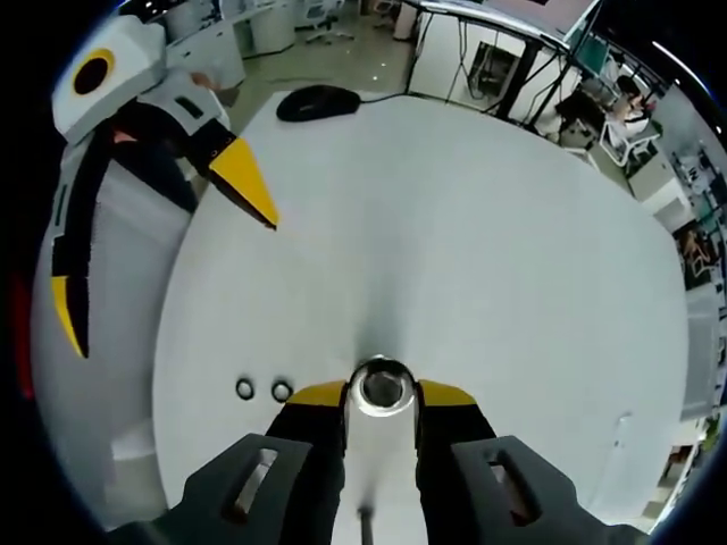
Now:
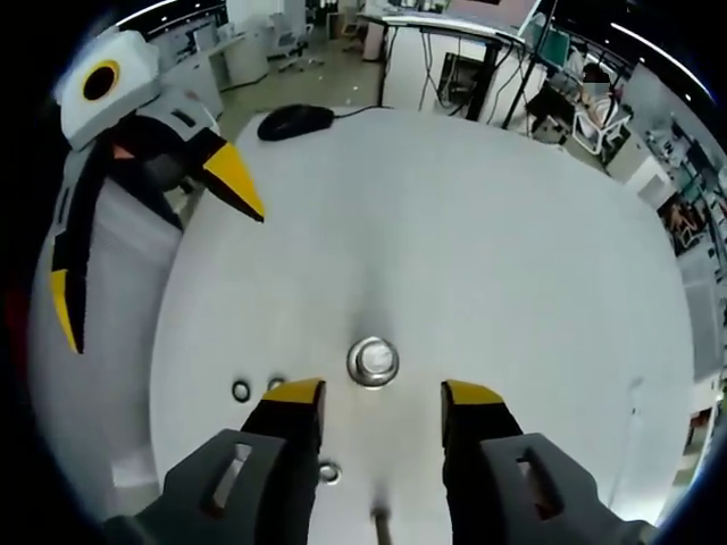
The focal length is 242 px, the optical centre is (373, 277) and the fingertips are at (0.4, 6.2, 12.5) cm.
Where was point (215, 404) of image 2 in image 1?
[219, 401]
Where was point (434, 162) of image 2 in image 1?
[462, 166]
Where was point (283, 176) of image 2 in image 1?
[300, 165]
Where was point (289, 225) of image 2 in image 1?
[302, 222]
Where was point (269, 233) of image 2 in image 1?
[281, 230]
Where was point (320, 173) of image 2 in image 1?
[341, 165]
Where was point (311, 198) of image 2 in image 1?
[329, 193]
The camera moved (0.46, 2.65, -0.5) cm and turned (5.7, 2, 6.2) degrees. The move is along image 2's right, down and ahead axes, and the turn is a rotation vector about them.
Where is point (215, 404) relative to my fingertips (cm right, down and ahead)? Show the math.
In image 1: (219, 401)
Lens distortion: too large to triangulate
Estimated depth ≈ 15.0 cm
Right of the camera ≈ -13.4 cm
Down from the camera ≈ 10.8 cm
Offset = (right, down, depth) − fingertips = (-13.4, 10.8, 15.0) − (0.4, 6.2, 12.5) = (-13.8, 4.6, 2.5) cm
Between the fingers? no
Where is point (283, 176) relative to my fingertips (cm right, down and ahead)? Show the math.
In image 1: (300, 165)
Lens distortion: noticeable, but triangulation still works here
Corrected for the turn = (300, 165) rotated by (-5.7, -2, -6.2) degrees = (284, 200)
Parallax in y = 200 − 176 = 24 px
Pixels from centre = 200 − 277 = -77 px
Depth = (focal length × move down − pixels from centre × move ahead) / parallax = (242 × 2.65 − (-77) × (-0.5)) / 24 = (641.3 − 38.5) / 24 = 602.8 / 24 = 25.1 cm
Right of the camera ≈ -10.6 cm
Down from the camera ≈ -11.8 cm
Offset = (right, down, depth) − fingertips = (-10.6, -11.8, 25.1) − (0.4, 6.2, 12.5) = (-11.0, -18.0, 12.6) cm
Between the fingers? no
